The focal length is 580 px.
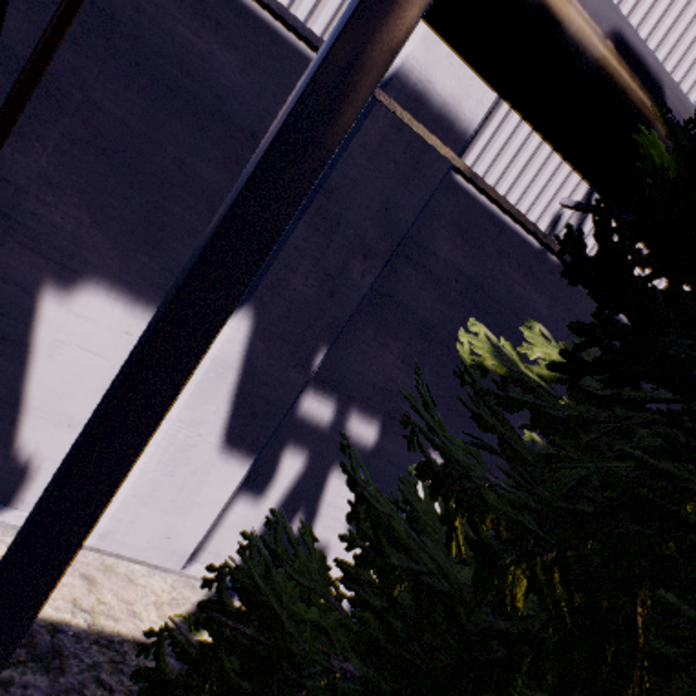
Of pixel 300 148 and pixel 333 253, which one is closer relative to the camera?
pixel 300 148

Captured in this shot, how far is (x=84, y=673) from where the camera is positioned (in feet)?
15.6

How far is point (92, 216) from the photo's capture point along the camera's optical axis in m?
5.16

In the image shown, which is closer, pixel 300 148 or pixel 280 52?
pixel 300 148

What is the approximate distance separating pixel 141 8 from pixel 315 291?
258 cm

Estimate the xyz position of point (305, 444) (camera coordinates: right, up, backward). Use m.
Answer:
(-0.42, -1.06, -6.42)

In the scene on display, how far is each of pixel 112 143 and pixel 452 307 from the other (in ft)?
11.5

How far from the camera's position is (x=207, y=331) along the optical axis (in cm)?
196

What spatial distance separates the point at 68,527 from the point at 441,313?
15.6ft

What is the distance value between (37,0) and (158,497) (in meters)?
4.24

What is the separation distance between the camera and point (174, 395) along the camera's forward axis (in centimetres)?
201

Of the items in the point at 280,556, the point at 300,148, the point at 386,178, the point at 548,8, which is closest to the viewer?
the point at 300,148

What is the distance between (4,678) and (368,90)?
15.5ft

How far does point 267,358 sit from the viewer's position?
5745 millimetres

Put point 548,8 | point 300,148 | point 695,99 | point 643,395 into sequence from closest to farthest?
point 300,148 → point 643,395 → point 548,8 → point 695,99

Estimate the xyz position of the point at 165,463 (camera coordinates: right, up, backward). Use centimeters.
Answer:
(-171, -111, -585)

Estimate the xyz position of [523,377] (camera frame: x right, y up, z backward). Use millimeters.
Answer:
(1073, -179, -3428)

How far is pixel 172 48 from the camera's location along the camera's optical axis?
4875 mm

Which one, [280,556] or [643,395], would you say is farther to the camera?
[280,556]

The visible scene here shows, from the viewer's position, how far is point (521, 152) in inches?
232

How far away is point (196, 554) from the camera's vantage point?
654 centimetres

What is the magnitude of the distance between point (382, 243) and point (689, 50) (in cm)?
402

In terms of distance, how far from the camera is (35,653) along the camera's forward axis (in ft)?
15.4
